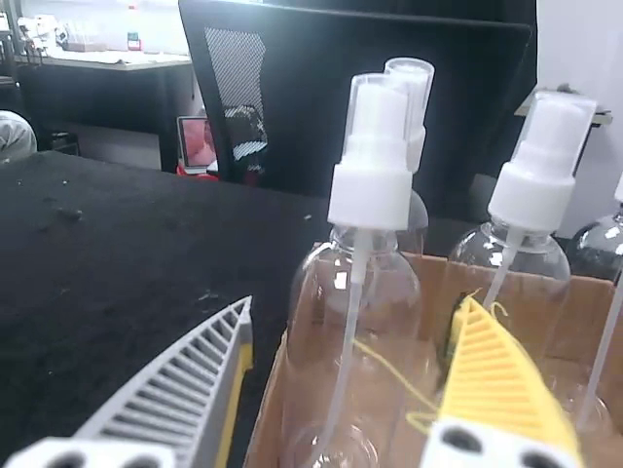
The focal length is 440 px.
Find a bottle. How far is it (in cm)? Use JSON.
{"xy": [355, 288], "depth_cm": 13.6}
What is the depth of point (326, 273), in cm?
14.1
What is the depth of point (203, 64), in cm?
68.9
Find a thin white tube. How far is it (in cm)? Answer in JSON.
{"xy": [362, 236], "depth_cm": 13.3}
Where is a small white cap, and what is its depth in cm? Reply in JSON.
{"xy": [535, 184], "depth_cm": 14.1}
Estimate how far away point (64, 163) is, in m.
0.518
